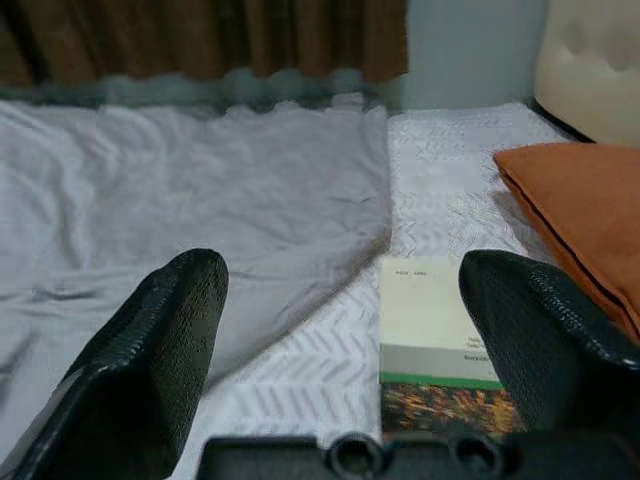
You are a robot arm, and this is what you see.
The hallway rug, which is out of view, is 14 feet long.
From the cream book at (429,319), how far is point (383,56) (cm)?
Approximately 68.5 cm

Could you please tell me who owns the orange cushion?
The photo can't show that.

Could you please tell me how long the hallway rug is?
The hallway rug is 14 feet long.

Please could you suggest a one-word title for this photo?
Bedroom

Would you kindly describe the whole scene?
A bed with a white patterned cover is partly covered by a grey blanket, with a brown curtain hanging behind it. A book with a pale cover lies on the bed, near an orange cushion on the right. Two black gripper fingers reach in from the bottom of the view.

